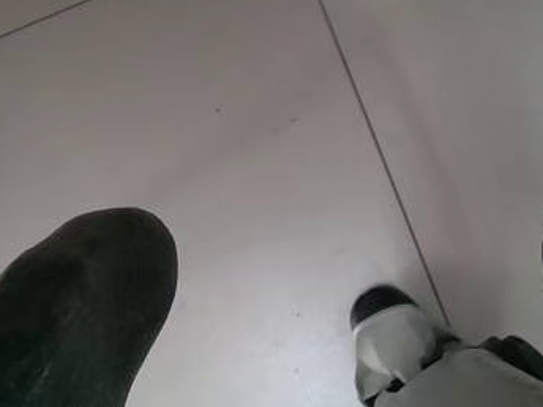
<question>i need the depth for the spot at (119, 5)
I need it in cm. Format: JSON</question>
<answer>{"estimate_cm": 68.5}</answer>
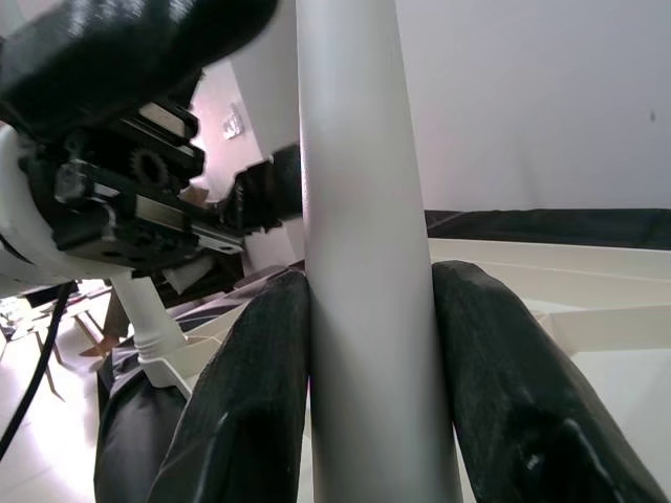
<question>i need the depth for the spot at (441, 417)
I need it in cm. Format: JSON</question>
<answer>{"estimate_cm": 7.7}</answer>
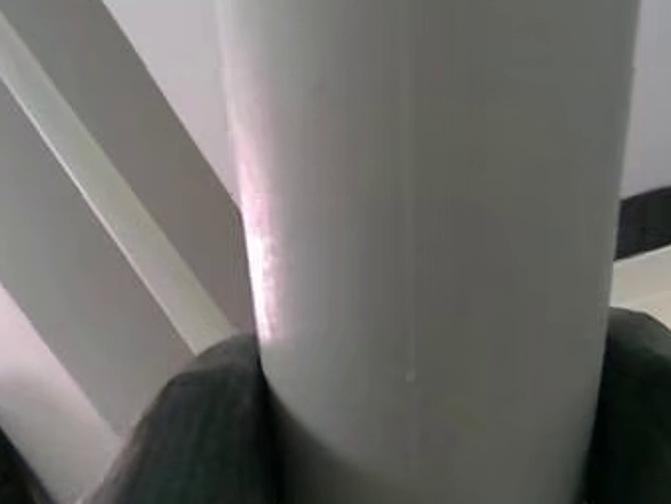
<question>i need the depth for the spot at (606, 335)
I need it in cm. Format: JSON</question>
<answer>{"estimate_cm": 7.7}</answer>
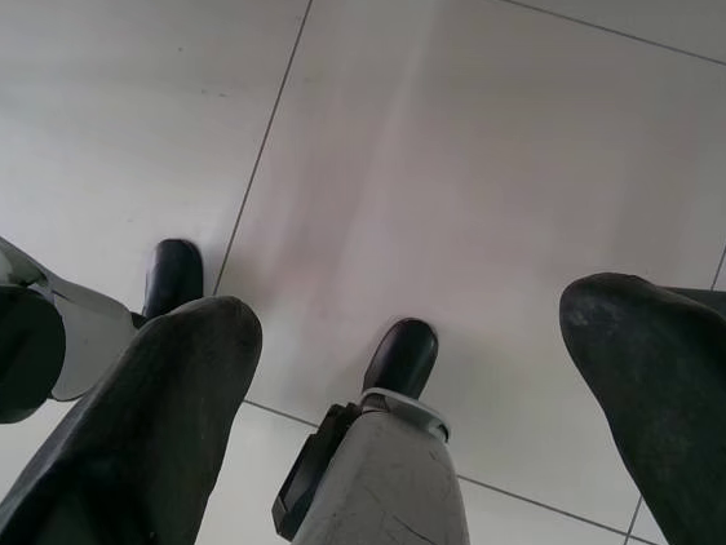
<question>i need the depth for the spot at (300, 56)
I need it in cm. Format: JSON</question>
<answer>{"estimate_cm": 63.6}</answer>
